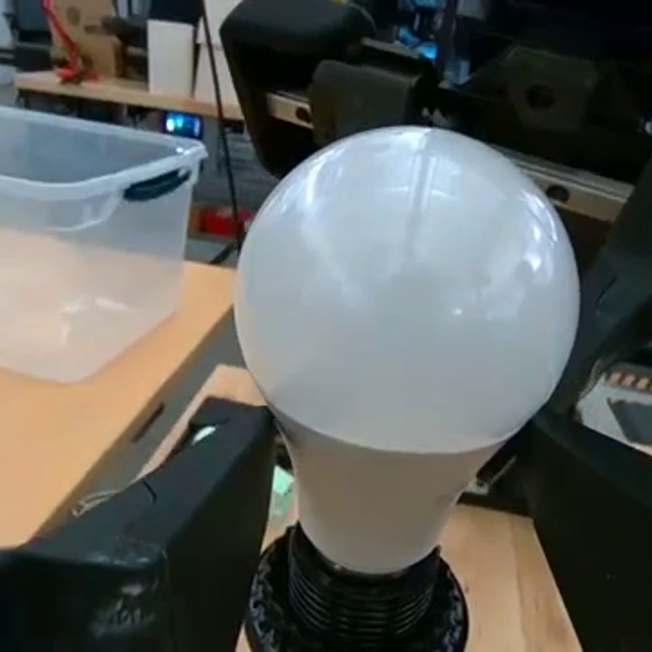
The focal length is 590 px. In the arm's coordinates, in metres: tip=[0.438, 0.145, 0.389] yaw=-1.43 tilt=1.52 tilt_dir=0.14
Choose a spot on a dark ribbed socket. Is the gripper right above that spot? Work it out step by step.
Dark ribbed socket: at (355, 607)
Where the gripper would land: (385, 558)
Offset right in the picture ≈ -0.006 m
Offset up in the picture ≈ -0.005 m
Picture right, in the arm's axes = (cos(yaw), sin(yaw)) = (cos(-1.43), sin(-1.43)) = (0.140, -0.990)
Picture up, in the arm's axes = (-sin(yaw), cos(yaw)) = (0.990, 0.140)
Move = offset right · picture right + offset up · picture up = -0.006 · (0.140, -0.990) + (-0.005) · (0.990, 0.140) = (-0.006, 0.005) m
New position = tip + move = (0.438, 0.145) + (-0.006, 0.005) = (0.432, 0.150) m
Length of the move = √((-0.006)² + 0.005²) = 0.008 m
Lined up (within 0.02 m)? 0.008 < 0.02, so yes
